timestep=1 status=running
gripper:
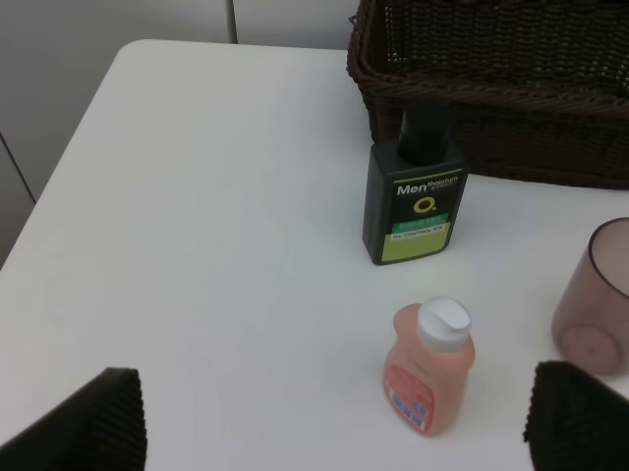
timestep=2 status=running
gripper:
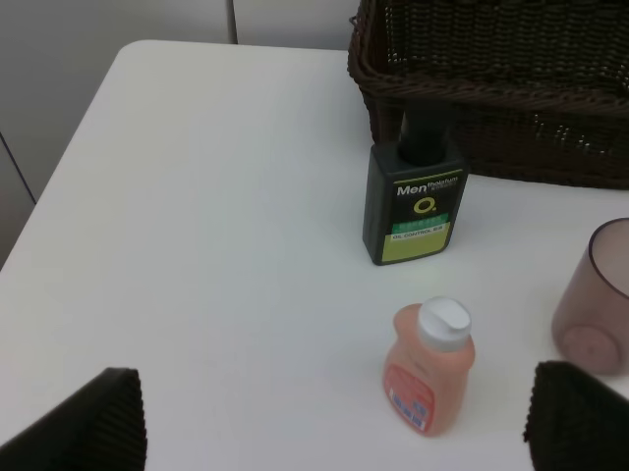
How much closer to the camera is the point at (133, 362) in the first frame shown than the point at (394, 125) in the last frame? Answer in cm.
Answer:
7.6
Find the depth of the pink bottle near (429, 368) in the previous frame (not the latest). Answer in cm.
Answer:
37.9
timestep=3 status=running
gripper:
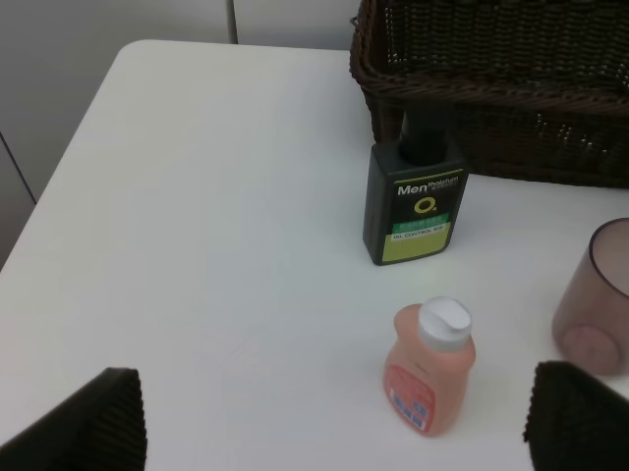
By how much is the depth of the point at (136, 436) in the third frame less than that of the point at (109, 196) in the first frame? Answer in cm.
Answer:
46.5
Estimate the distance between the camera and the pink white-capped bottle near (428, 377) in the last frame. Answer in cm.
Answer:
38.7
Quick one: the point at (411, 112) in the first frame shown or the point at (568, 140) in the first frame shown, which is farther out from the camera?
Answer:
point at (568, 140) in the first frame shown
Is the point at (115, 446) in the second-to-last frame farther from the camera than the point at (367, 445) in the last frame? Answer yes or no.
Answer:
no
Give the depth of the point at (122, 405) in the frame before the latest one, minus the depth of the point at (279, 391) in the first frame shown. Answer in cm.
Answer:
-34.2
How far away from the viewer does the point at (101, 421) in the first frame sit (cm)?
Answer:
10.1
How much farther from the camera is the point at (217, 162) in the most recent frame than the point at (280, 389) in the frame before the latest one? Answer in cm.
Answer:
16.1
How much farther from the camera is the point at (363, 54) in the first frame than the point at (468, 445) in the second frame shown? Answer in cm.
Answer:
10.2
